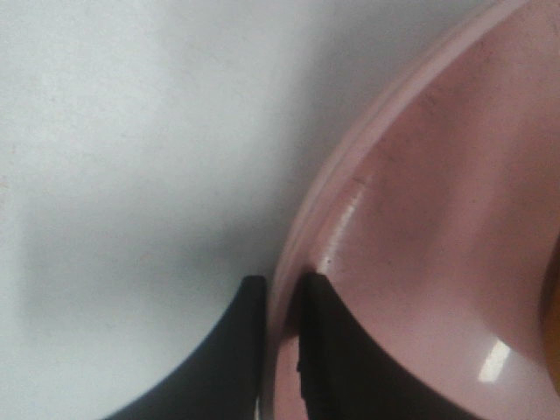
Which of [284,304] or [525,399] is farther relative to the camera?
[525,399]

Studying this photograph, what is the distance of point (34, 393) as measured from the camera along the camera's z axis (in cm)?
11.9

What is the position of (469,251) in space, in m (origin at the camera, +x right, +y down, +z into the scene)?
(0.051, 0.016, 0.118)

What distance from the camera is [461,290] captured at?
121 mm

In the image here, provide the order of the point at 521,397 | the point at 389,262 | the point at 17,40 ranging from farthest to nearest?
the point at 521,397 → the point at 389,262 → the point at 17,40

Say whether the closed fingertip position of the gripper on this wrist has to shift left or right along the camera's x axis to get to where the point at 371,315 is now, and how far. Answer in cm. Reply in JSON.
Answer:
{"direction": "right", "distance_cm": 2.5}

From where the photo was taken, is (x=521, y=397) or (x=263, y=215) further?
(x=521, y=397)

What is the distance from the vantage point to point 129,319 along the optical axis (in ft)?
0.387

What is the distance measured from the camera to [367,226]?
0.111 metres

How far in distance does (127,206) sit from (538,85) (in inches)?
4.11

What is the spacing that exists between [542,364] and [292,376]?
0.256 ft

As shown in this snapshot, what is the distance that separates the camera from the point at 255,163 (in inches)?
4.38

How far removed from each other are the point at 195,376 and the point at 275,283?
0.046m

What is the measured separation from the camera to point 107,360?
12.0 centimetres

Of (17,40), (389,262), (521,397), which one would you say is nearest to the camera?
(17,40)

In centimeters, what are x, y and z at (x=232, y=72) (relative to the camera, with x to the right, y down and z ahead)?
(-1.1, -2.9, 10.4)

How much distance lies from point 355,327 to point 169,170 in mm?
57

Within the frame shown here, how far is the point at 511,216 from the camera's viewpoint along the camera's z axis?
116 mm

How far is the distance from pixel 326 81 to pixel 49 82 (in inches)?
2.52

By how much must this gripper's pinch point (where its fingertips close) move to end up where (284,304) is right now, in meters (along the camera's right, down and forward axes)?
(0.001, -0.003, -0.010)

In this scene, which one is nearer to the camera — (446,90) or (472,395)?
(446,90)

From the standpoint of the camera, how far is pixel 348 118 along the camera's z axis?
0.112m

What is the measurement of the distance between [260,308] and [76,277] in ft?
0.163

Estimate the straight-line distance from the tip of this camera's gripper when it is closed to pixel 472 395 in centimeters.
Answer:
6.7

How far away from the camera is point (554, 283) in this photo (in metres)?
0.124

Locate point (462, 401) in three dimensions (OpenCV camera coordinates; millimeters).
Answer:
(56, 64, 135)

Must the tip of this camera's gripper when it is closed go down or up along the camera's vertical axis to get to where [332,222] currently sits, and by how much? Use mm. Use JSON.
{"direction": "up", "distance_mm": 24}
